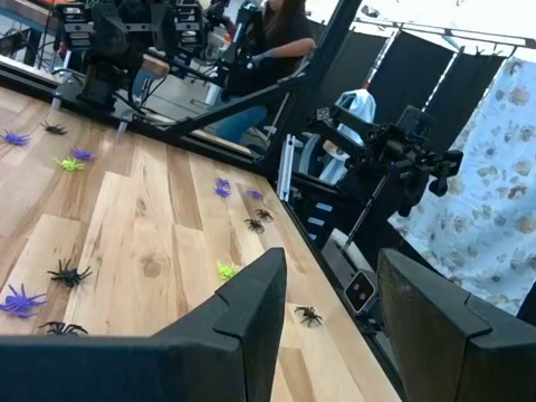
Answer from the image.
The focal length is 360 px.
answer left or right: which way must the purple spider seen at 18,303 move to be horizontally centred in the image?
right
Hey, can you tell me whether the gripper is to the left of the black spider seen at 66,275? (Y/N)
N
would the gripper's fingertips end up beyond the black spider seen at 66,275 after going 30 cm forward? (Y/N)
Y
